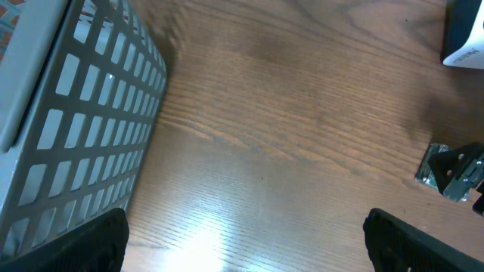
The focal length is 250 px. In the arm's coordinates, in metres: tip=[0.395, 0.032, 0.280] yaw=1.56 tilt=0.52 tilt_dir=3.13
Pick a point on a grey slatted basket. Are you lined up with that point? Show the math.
Grey slatted basket: at (88, 87)
Where the gripper would land: (243, 170)
Gap right in the picture ≈ -0.119 m
Gap up in the picture ≈ 0.076 m
Picture right, in the arm's axes = (cos(yaw), sin(yaw)) = (cos(1.56), sin(1.56)) = (0.011, 1.000)
Picture up, in the arm's axes = (-sin(yaw), cos(yaw)) = (-1.000, 0.011)
Move = gap right × picture right + gap up × picture up = -0.119 × (0.011, 1.000) + 0.076 × (-1.000, 0.011) = (-0.077, -0.118) m
Target = tip + move = (0.395, 0.032) + (-0.077, -0.118) = (0.318, -0.086) m
Distance to move = √((-0.077)² + (-0.118)²) = 0.141 m
Lined up (within 0.02 m)? 0.141 ≥ 0.02, so no
